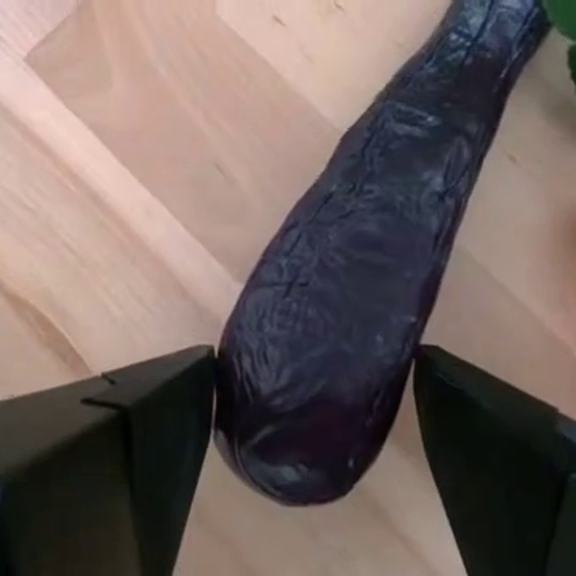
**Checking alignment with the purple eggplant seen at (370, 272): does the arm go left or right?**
Right for the purple eggplant seen at (370, 272).

